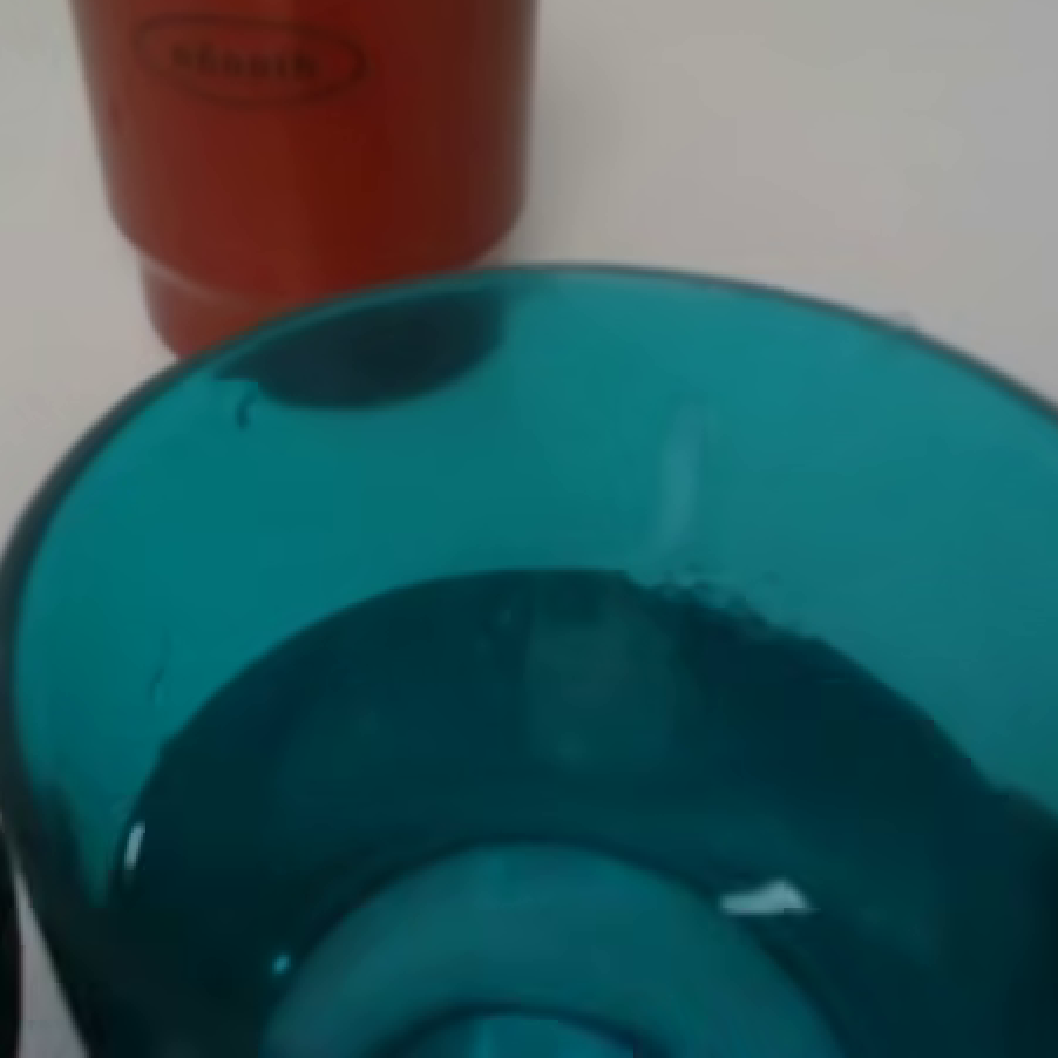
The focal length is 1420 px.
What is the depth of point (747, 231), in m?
0.310
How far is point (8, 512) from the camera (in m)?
0.237
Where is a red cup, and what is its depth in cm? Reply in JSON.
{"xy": [310, 95], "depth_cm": 21.6}
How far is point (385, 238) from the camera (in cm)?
23.7
